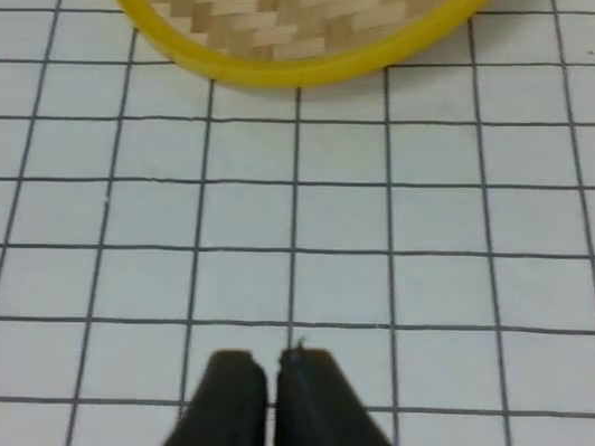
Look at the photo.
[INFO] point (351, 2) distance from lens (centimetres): 55.4
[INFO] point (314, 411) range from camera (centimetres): 9.9
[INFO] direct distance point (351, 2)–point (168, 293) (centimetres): 19.3
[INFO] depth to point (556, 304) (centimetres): 48.4
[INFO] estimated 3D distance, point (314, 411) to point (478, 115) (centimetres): 46.0
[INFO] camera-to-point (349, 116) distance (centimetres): 54.2
